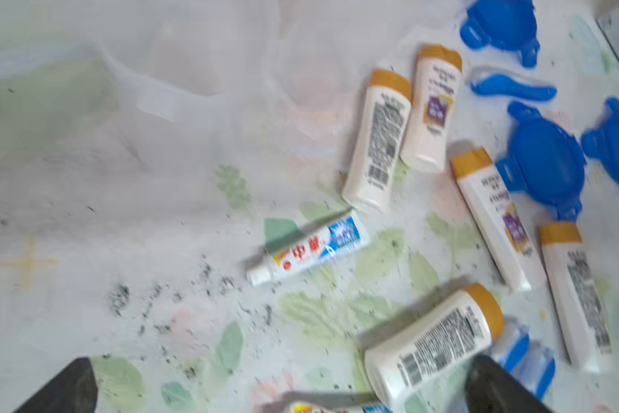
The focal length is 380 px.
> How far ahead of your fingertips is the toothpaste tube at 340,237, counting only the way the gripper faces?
Around 176 millimeters forward.
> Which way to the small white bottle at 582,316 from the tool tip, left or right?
Hmm, right.
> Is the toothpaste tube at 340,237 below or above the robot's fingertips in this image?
In the image, the toothpaste tube at 340,237 is above the robot's fingertips.
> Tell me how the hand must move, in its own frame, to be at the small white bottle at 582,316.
You'd move 254 millimeters right, 163 millimeters down and 170 millimeters forward.
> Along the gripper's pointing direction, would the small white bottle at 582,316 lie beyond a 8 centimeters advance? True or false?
true
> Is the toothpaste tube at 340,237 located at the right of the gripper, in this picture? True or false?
true
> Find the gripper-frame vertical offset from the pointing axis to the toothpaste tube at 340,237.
The up/down offset of the toothpaste tube at 340,237 from the tool axis, in the gripper's frame, is 89 millimeters down.
